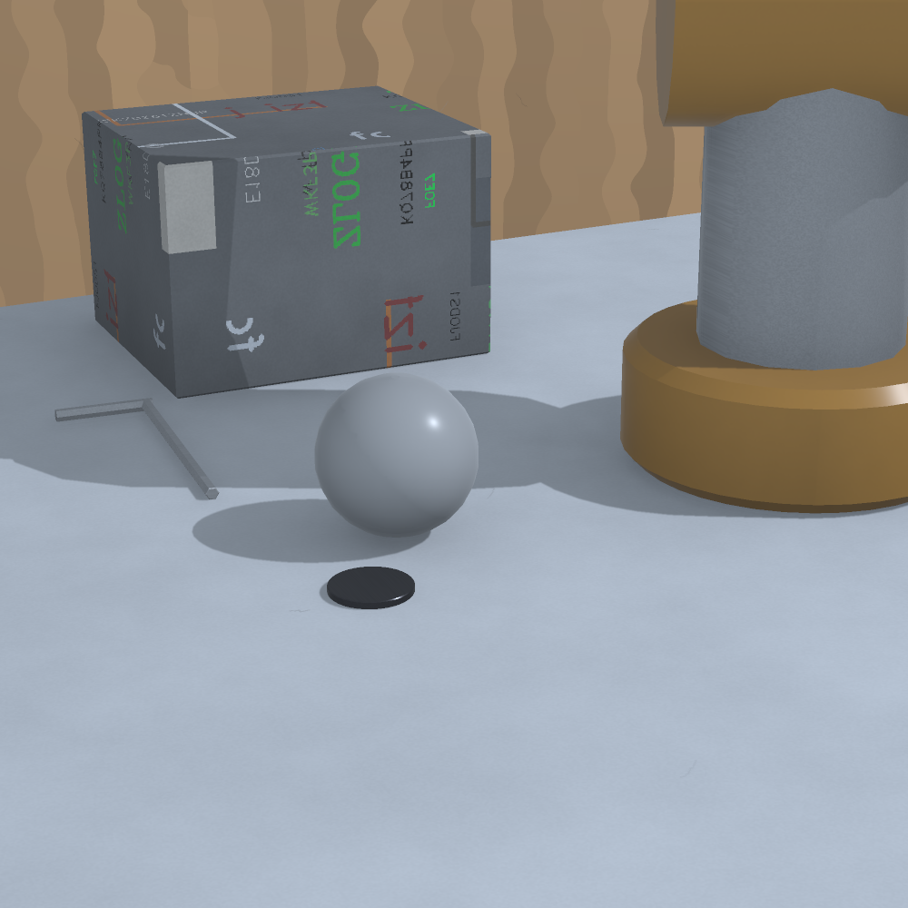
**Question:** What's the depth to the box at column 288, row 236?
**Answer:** 644 millimetres

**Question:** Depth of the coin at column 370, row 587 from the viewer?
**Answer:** 507 millimetres

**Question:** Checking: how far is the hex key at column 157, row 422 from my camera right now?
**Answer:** 617 millimetres

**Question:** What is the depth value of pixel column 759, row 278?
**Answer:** 556 millimetres

